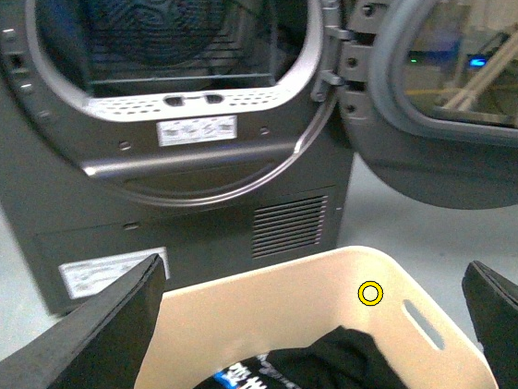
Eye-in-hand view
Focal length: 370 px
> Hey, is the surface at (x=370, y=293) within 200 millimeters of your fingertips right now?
nope
